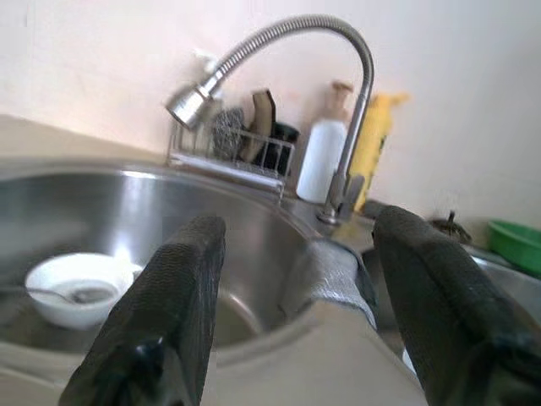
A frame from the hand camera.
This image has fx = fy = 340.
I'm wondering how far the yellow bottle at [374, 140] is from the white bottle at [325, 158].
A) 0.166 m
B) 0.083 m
B)
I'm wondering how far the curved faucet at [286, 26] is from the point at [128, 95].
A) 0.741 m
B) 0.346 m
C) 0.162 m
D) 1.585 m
B)
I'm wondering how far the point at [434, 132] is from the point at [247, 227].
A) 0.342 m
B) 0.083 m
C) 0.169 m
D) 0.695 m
A)
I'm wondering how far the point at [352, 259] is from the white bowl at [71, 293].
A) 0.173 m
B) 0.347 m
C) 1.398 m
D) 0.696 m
B)
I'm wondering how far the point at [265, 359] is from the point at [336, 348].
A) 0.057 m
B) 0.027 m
A)
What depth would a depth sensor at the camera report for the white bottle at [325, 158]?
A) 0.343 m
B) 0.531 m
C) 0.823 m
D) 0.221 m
B)
